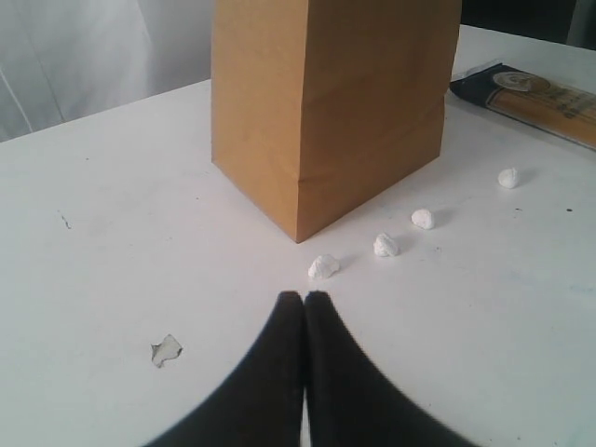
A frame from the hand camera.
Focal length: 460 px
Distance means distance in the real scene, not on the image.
- How far is the spot at (x=352, y=319) located from the spot at (x=449, y=361)? A rough figure will do. Say it as you would aloud.
- seven centimetres
- Is the spot at (x=352, y=319) further away from the camera than the spot at (x=537, y=127)? Return a boolean.
- false
- Find the depth of the spot at (x=452, y=162). A rough figure will do. Say it as you would aloud.
- forty-nine centimetres
- please estimate depth for the spot at (x=449, y=361)
A rough figure will do. Say it as you would aloud.
- twenty-nine centimetres
- Tell me the distance between the camera and the spot at (x=280, y=363). A rough figure will do. Say it as you would aloud.
- eight centimetres
